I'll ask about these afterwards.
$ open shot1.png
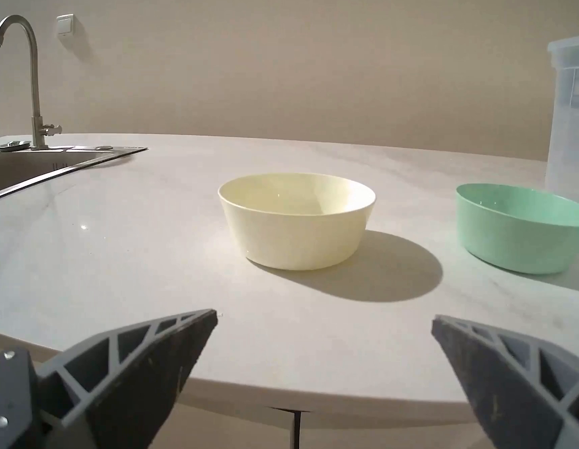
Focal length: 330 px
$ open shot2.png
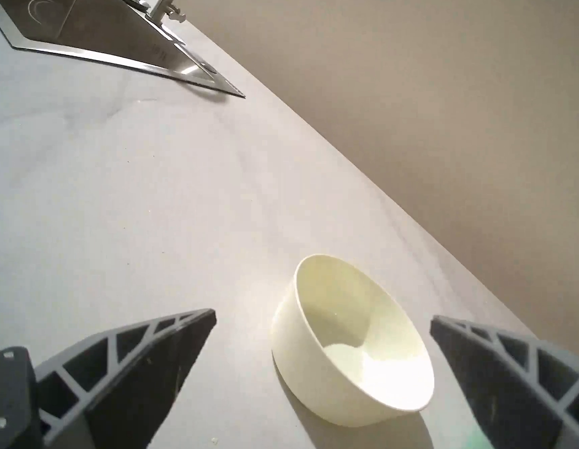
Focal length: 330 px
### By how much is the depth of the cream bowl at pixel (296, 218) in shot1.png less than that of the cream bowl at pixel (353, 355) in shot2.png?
5.2 centimetres.

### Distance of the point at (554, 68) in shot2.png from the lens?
83.3 centimetres.

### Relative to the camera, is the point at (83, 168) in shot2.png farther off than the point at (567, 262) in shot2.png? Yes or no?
No.

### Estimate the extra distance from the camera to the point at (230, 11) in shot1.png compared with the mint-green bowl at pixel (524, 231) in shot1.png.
84.9 centimetres.

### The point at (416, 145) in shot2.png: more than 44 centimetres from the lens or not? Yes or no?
Yes.

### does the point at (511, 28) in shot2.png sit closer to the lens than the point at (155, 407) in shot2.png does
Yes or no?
No.

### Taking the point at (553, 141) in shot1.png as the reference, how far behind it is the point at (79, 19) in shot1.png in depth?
68.1 centimetres.

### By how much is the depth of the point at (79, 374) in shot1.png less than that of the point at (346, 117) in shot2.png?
102.9 centimetres.

